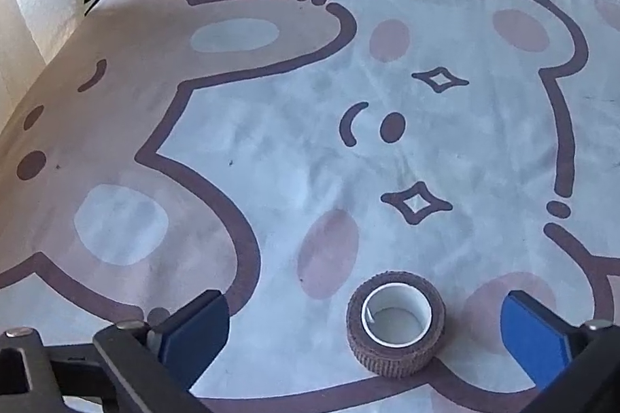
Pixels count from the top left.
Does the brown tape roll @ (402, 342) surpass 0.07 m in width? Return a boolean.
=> False
